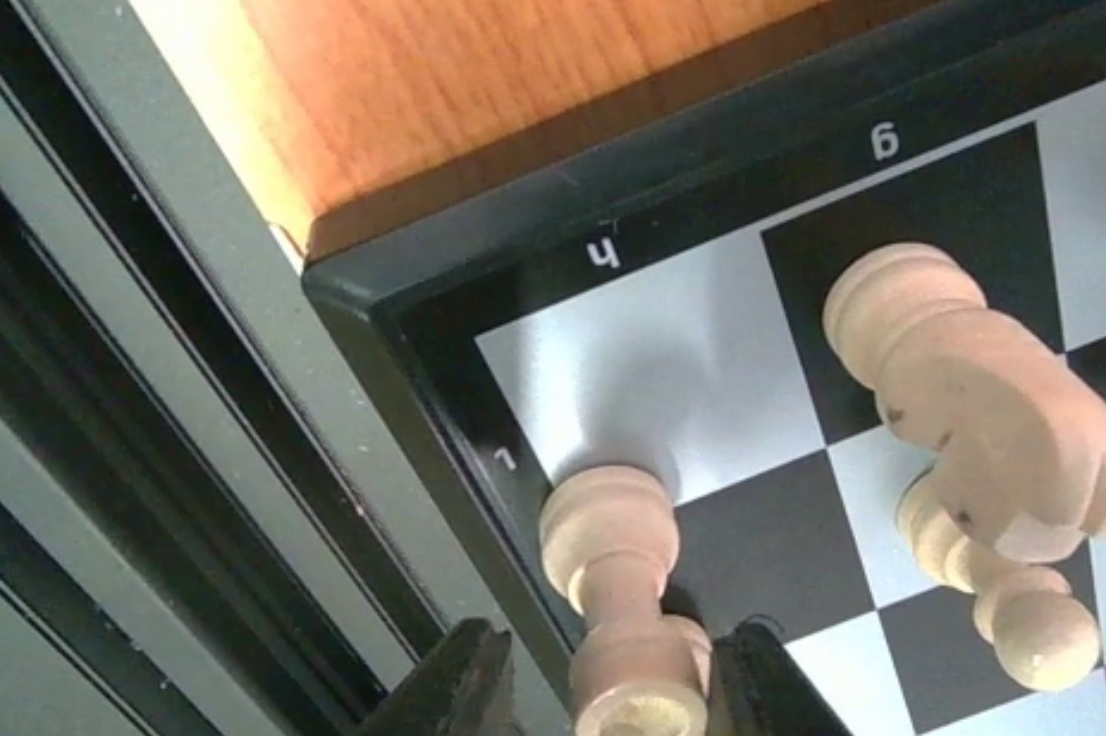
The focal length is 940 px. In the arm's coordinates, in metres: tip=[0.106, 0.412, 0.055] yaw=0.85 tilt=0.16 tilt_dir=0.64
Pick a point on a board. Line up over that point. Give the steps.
Board: at (631, 321)
Going straight down, the gripper lands at: (617, 674)
Error right in the picture ≈ 0.005 m
Error up in the picture ≈ 0.028 m
Picture right, in the arm's axes = (cos(yaw), sin(yaw)) = (cos(0.85), sin(0.85)) = (0.660, 0.751)
Picture up, in the arm's axes = (-sin(yaw), cos(yaw)) = (-0.751, 0.660)
Move = error right * picture right + error up * picture up = 0.005 * (0.660, 0.751) + 0.028 * (-0.751, 0.660) = (-0.018, 0.022) m
Goal = tip + move = (0.106, 0.412) + (-0.018, 0.022) = (0.088, 0.434) m
Length of the move = sqrt((-0.018)^2 + 0.022^2) = 0.028 m
Already lined up (within 0.02 m)? 0.028 >= 0.02, so no
